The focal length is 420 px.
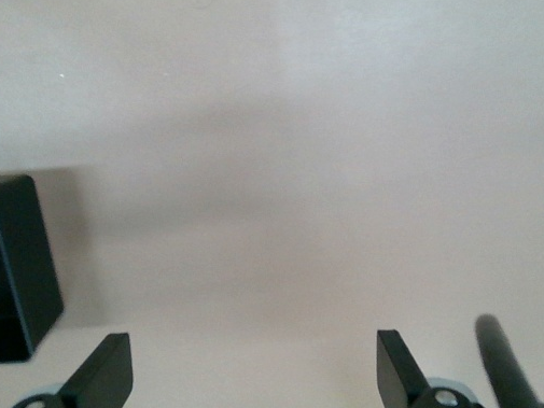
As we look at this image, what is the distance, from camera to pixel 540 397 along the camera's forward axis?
2.154ft

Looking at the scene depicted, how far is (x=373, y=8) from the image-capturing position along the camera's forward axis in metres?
0.50

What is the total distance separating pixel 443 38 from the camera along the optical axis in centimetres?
50.7

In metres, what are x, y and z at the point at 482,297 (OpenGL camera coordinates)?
(0.311, -0.138, -0.613)

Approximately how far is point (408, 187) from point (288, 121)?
0.19 meters

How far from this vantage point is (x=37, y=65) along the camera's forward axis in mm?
544

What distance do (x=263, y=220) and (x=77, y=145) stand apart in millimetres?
277

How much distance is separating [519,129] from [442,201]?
0.449ft

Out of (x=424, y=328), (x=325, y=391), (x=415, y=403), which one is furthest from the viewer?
(x=325, y=391)

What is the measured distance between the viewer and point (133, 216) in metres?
0.60

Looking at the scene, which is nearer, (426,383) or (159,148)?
(426,383)

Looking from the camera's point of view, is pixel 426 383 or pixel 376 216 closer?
pixel 426 383

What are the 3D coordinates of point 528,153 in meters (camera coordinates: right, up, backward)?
(0.344, 0.068, -0.545)

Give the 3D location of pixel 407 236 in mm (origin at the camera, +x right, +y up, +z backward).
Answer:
(193, -45, -590)

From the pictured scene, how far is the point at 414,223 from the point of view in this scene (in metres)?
0.58

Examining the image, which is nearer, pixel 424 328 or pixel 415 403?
pixel 415 403

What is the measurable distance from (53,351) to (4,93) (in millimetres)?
405

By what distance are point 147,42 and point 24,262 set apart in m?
0.33

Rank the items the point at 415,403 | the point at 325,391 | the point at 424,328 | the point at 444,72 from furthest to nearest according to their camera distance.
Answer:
the point at 325,391, the point at 424,328, the point at 444,72, the point at 415,403

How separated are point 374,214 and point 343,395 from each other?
12.14 inches

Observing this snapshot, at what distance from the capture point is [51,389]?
0.69 meters

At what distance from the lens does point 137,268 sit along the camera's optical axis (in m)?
0.63

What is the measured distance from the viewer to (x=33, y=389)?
70.6cm
